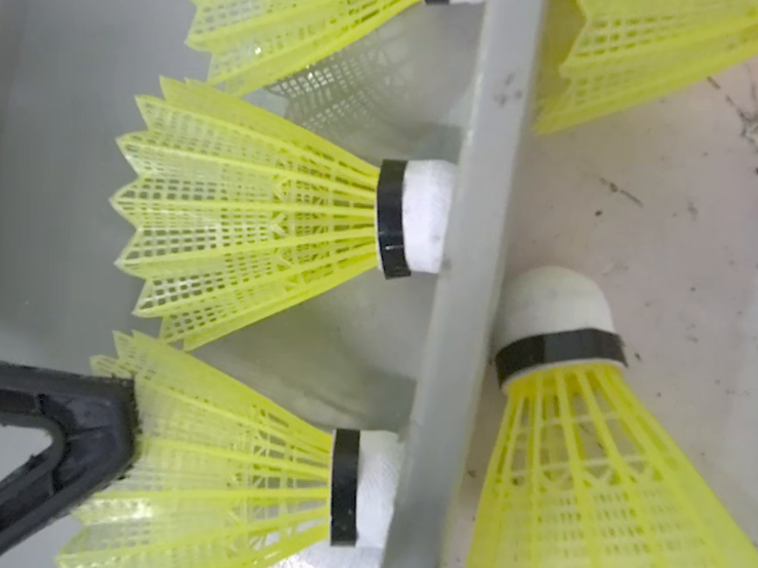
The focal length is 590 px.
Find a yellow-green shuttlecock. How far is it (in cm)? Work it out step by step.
Location: (260, 215)
Endpoints: (240, 327), (303, 129)
Size in pixels = sqrt((303 - 240)**2 + (327 - 129)**2) = 208 px
True size ~ 4.6 cm
Distance from the camera = focal length * true size / size in pixels = 590 * 4.6 / 208 = 13.0 cm
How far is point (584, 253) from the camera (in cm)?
14.1
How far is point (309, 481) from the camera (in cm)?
13.7
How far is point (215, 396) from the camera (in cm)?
13.5
